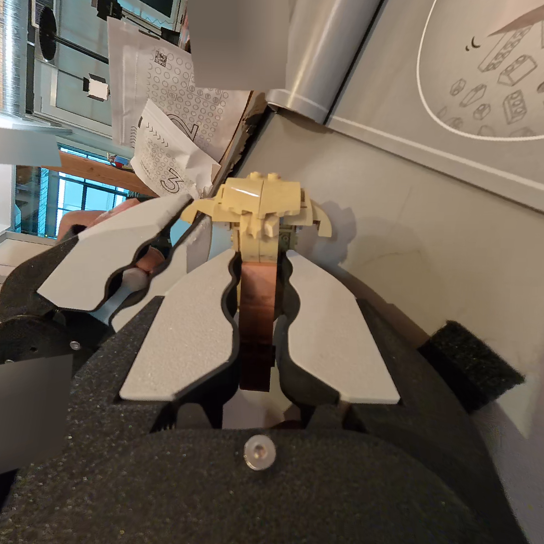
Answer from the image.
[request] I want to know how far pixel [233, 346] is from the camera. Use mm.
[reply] 75mm from the camera.
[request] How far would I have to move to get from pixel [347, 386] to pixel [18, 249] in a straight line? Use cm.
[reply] Estimated: 449.1cm.
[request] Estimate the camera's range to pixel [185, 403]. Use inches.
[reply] I'd say 2.5in.
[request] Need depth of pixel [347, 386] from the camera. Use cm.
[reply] I'd estimate 6.7cm.
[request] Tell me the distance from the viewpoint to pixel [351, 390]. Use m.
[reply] About 0.066m.
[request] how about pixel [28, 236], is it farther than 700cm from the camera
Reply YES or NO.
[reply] NO.
